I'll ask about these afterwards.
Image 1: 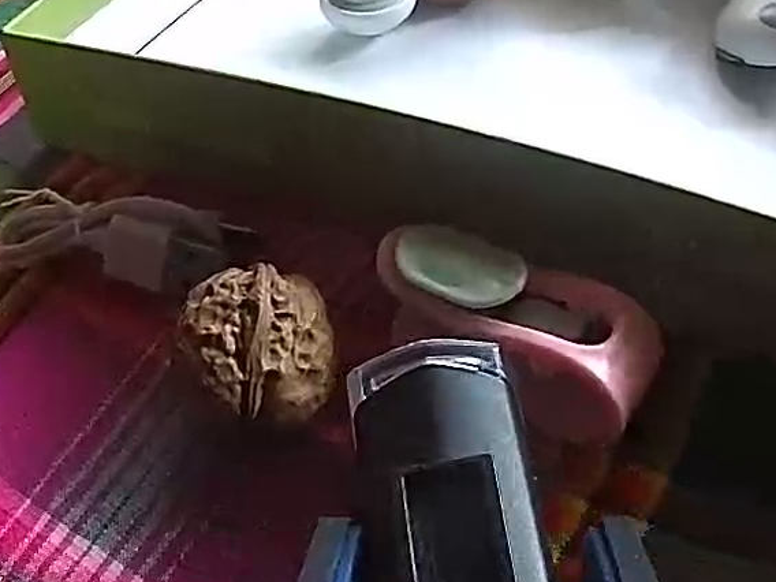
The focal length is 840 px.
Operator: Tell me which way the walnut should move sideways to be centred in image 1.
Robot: Right
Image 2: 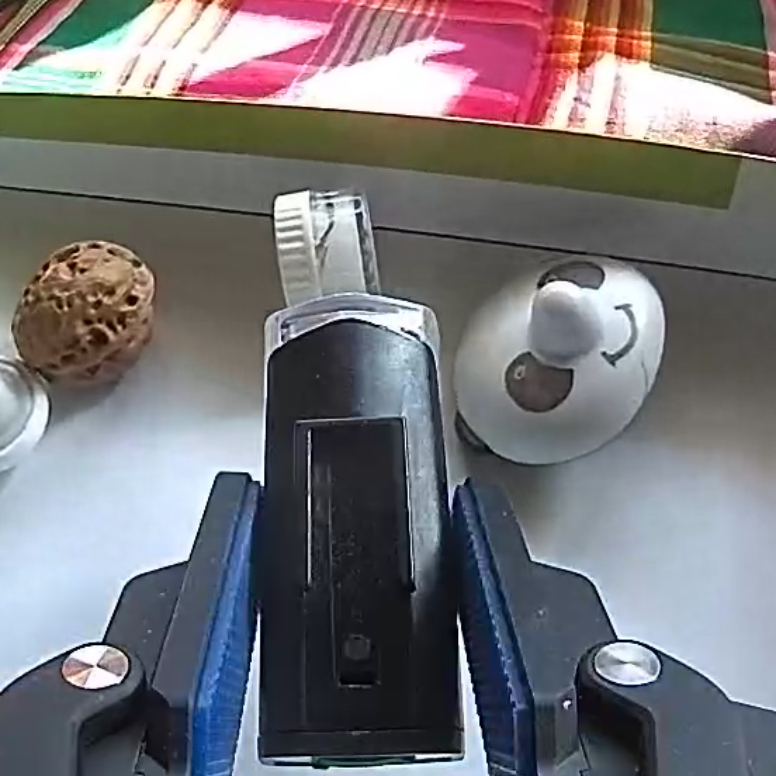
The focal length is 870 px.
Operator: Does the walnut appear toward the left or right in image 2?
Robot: Left
